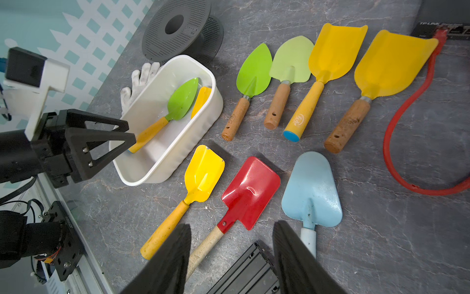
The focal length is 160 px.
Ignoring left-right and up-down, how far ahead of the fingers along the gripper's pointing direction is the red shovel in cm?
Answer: approx. 14.7cm
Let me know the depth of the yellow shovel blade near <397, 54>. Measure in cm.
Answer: approx. 23.4cm
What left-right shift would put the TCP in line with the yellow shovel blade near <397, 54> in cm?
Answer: right by 23.5cm
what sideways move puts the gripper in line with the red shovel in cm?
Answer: right by 3.7cm
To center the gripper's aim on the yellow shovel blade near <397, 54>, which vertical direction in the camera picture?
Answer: up
